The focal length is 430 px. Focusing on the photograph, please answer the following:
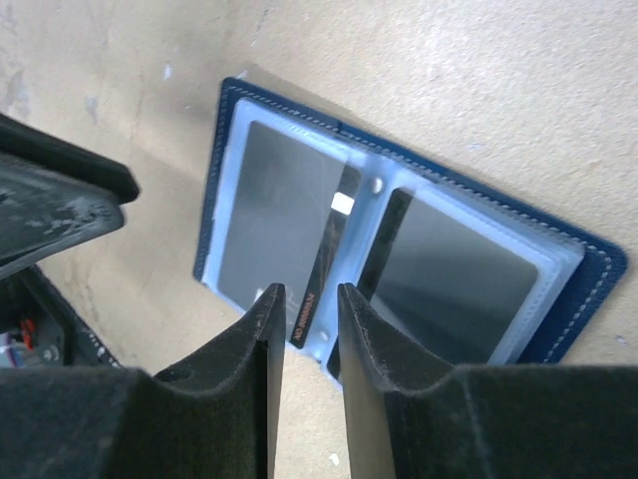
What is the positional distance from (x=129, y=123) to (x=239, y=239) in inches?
4.64

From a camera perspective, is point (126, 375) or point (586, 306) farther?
point (586, 306)

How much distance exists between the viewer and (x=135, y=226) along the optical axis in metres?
0.27

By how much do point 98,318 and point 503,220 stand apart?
31.8 cm

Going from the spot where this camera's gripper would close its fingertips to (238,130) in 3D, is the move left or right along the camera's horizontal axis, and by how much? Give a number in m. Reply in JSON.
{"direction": "left", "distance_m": 0.030}

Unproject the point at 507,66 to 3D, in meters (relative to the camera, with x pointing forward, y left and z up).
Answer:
(0.128, -0.055, 0.051)

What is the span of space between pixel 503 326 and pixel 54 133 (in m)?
0.33

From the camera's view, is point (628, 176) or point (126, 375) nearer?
point (126, 375)

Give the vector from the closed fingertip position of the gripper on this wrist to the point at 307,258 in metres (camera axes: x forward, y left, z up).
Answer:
(0.024, 0.002, 0.010)

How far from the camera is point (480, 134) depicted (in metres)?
0.14

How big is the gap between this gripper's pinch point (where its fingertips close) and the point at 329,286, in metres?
0.02

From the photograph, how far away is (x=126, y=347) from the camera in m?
0.32

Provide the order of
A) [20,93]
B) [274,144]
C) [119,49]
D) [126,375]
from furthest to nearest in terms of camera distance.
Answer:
[20,93], [119,49], [274,144], [126,375]

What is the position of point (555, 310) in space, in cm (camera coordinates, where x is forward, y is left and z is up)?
(13.1, -7.2, -2.2)

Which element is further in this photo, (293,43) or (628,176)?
(293,43)

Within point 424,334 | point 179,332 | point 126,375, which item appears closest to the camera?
point 126,375

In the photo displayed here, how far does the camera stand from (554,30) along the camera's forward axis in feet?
0.39

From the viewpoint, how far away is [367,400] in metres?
0.07

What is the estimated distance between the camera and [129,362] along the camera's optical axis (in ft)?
1.06

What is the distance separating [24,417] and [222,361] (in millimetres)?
50

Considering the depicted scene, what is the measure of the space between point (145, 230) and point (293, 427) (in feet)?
0.48

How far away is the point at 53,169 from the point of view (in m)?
0.15

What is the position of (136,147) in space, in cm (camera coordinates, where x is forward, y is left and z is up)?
(25.3, 10.8, 5.4)

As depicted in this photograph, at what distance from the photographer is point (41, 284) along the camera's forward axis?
0.39 meters

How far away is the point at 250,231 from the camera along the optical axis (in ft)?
0.62

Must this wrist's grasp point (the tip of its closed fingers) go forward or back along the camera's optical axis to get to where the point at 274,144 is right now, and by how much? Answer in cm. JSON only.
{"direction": "forward", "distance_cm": 2.0}
